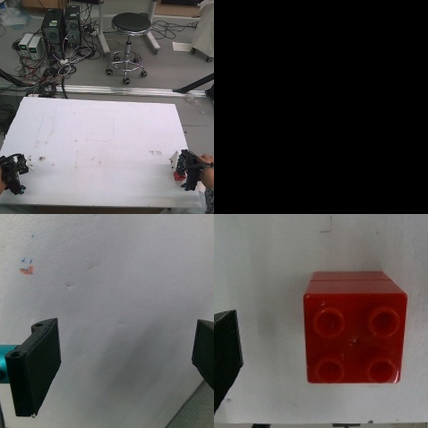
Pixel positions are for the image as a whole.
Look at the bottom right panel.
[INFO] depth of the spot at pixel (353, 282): 9.2 centimetres
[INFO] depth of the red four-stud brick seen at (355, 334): 7.9 centimetres
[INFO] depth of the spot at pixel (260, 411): 14.1 centimetres
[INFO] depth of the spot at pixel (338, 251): 11.0 centimetres
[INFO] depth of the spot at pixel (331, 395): 13.7 centimetres
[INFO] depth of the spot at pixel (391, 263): 11.2 centimetres
